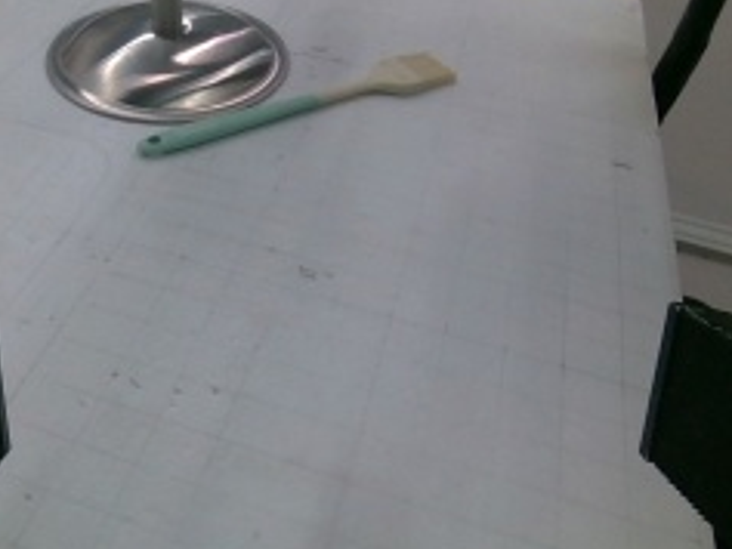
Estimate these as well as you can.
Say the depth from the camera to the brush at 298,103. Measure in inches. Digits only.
15.0
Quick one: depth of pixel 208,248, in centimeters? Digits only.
30.0
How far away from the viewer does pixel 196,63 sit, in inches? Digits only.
15.5
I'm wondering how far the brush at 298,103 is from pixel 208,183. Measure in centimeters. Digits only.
8.3
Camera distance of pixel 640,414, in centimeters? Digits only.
27.8
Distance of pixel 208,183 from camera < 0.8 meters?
Yep.
